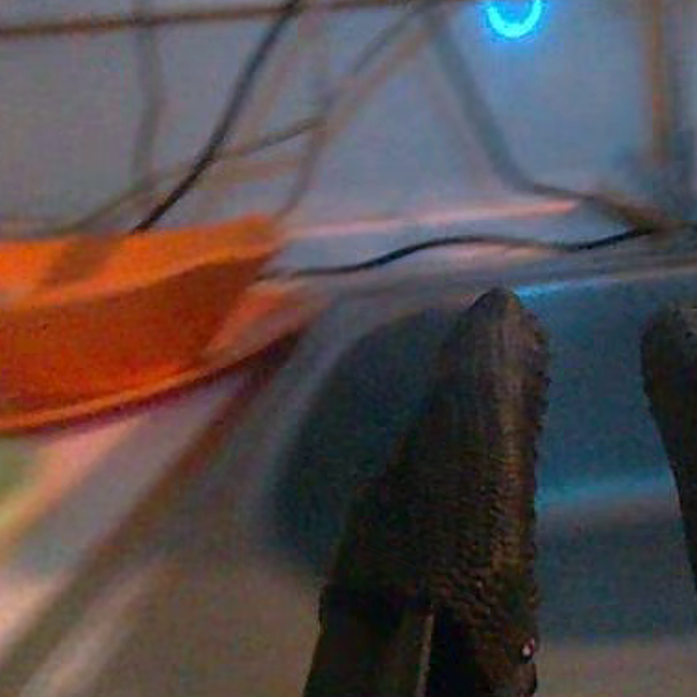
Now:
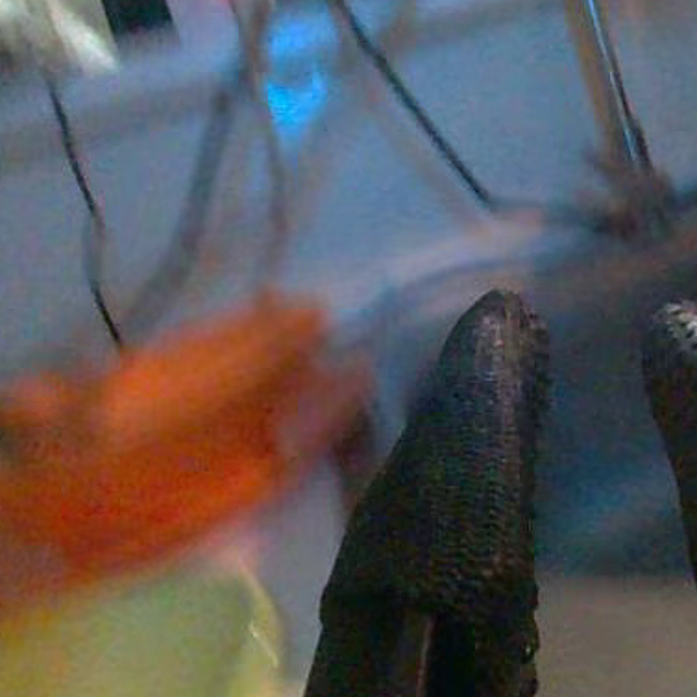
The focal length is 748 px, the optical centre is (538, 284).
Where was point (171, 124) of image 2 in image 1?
[231, 30]
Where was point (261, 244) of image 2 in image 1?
[292, 161]
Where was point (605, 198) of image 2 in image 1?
[635, 198]
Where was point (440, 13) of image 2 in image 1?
out of view
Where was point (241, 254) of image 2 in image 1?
[272, 165]
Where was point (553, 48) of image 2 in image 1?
[620, 34]
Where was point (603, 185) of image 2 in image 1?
[639, 184]
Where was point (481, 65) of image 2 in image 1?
[541, 36]
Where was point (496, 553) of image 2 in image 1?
on the gripper
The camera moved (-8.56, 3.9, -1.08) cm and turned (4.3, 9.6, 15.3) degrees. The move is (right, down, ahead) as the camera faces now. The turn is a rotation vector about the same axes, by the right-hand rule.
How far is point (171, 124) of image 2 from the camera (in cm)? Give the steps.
In image 1: (231, 30)
Lens distortion: small
Corrected for the turn = (231, 30) rotated by (-4.3, -9.6, -15.3) degrees = (26, 183)
Parallax in x = 26 - 171 = -145 px
Pixels from centre = 26 - 538 = -512 px
Depth = (focal length × move right - pixels from centre × move ahead) / parallax = (748 × (-8.56) - (-512) × (-1.08)) / (-145) = (-6402.88 - 552.96) / (-145) = -6955.84 / (-145) = 48.0 cm
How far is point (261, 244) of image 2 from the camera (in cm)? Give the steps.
In image 1: (292, 161)
Lens distortion: small
Corrected for the turn = (292, 161) rotated by (-4.3, -9.6, -15.3) degrees = (128, 302)
Parallax in x = 128 - 261 = -133 px
Pixels from centre = 128 - 538 = -410 px
Depth = (focal length × move right - pixels from centre × move ahead) / parallax = (748 × (-8.56) - (-410) × (-1.08)) / (-133) = (-6402.88 - 442.8) / (-133) = -6845.68 / (-133) = 51.5 cm
